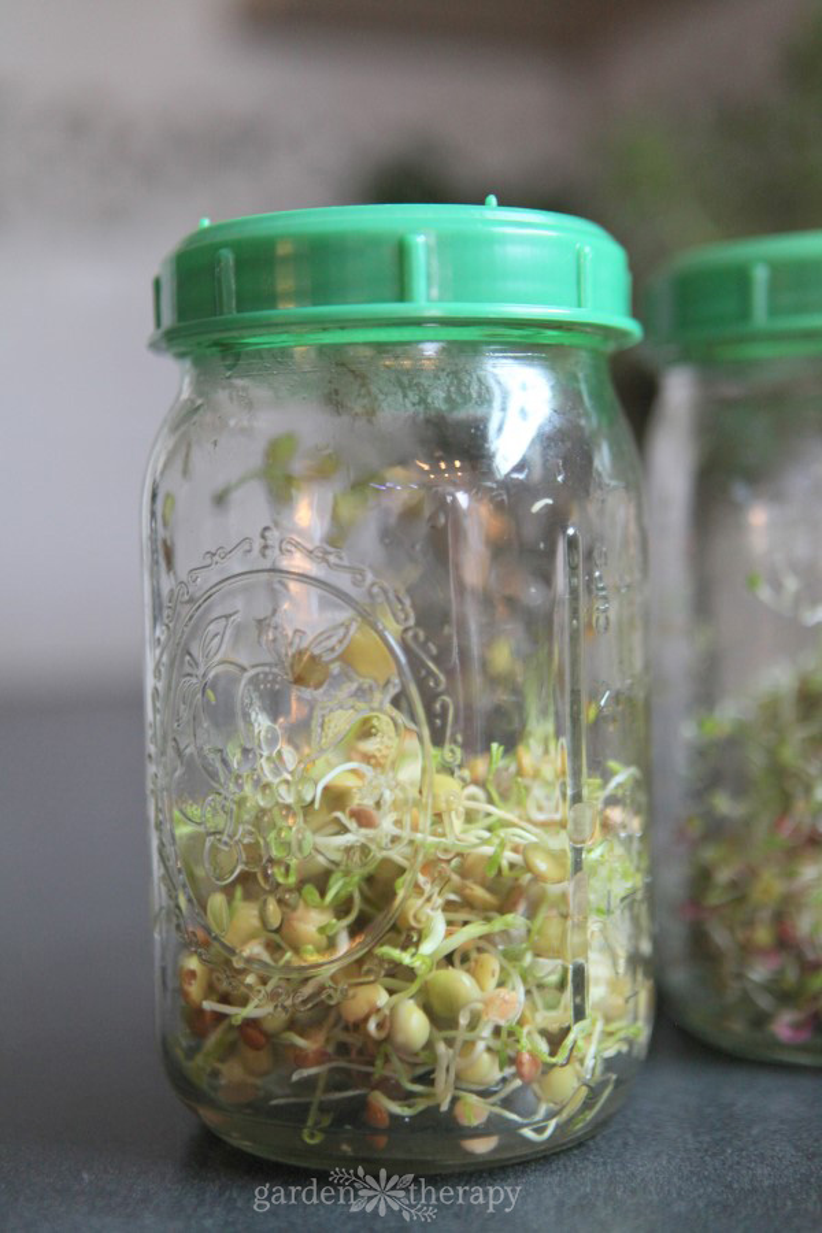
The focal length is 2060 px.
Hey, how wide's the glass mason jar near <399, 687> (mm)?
96 millimeters
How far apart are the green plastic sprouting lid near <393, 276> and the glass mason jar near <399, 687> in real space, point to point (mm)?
78 millimeters
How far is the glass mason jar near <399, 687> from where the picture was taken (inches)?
15.6 inches
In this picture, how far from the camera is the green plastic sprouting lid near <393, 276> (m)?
0.377 meters
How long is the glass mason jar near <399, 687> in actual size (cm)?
18.7 centimeters
